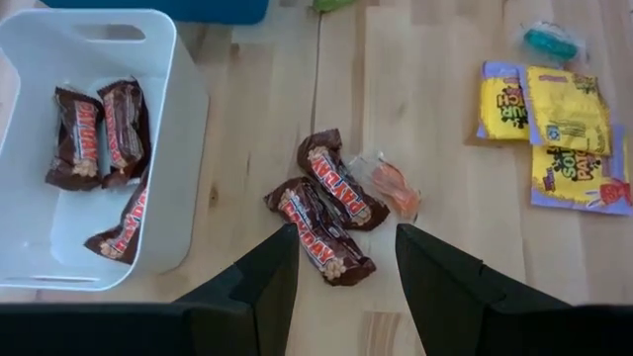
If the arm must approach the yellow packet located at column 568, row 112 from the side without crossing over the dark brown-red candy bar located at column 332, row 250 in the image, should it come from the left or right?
right

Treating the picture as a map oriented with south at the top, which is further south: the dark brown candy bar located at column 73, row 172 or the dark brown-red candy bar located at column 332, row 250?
the dark brown candy bar

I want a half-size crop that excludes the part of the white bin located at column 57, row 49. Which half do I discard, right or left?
left

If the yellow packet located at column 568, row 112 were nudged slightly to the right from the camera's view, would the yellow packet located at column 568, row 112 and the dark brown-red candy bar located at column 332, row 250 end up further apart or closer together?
further apart

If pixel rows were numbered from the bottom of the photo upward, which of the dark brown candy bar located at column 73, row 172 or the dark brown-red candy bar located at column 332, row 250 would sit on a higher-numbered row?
the dark brown candy bar

